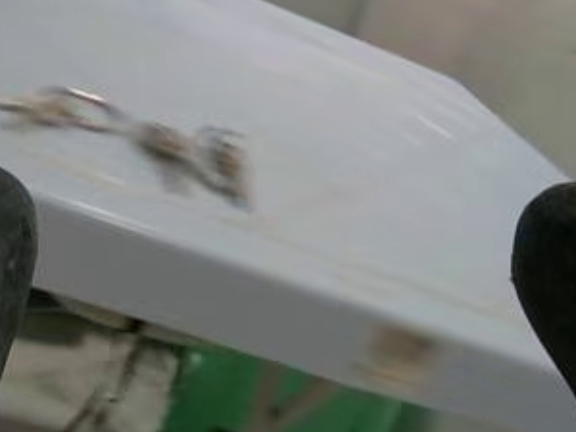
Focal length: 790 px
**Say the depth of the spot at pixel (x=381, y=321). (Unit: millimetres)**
354

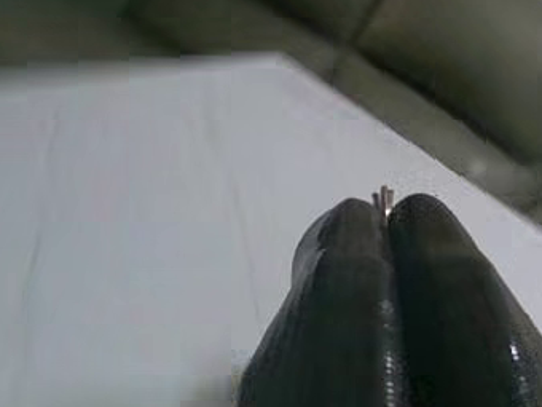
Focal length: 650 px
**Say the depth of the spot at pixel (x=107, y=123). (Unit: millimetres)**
424

